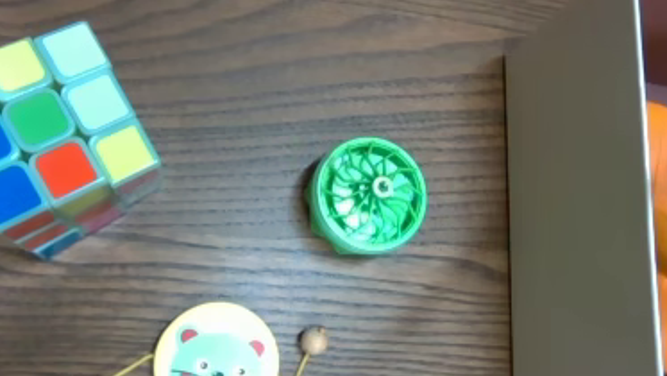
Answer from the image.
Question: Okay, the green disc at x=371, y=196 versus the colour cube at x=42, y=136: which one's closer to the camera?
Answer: The colour cube is closer.

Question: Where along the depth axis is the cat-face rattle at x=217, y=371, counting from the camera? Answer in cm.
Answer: It's about 23.5 cm away.

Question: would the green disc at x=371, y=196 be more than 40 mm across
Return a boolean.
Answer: True

